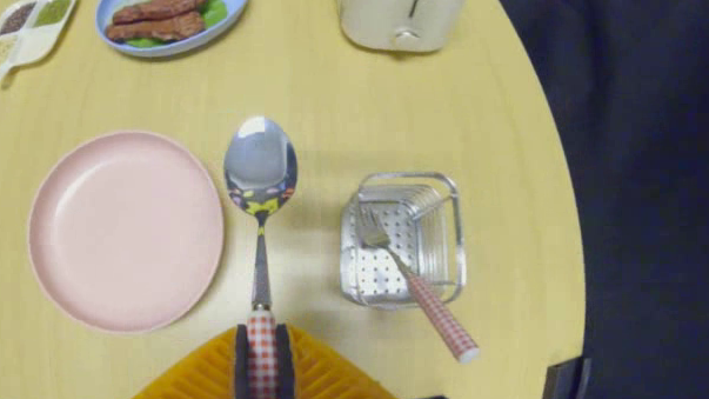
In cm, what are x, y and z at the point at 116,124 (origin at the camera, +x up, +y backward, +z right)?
(8.8, -33.2, -24.5)

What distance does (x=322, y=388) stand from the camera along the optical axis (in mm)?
98

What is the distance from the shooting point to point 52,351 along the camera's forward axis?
24.3 cm

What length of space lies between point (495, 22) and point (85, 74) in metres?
0.554

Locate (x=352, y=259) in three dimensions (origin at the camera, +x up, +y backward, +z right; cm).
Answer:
(-5.6, -30.7, -0.1)

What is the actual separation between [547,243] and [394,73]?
0.900 ft

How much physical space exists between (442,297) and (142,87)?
0.394 meters

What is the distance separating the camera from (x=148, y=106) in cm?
34.5

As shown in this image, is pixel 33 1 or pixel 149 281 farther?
pixel 33 1

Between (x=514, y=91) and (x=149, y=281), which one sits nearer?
(x=149, y=281)

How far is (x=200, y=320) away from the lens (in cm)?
29.0

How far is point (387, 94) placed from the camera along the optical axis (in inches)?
15.60

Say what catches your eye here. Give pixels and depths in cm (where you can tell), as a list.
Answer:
- wire cutlery holder [402, 240]
- empty pink plate [126, 231]: 29.9 cm

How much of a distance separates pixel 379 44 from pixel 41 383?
0.543m

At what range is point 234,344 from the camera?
12.1cm

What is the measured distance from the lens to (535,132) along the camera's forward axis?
0.416 metres

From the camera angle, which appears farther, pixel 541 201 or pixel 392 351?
pixel 541 201

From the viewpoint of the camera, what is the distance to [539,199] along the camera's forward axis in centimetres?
38.9
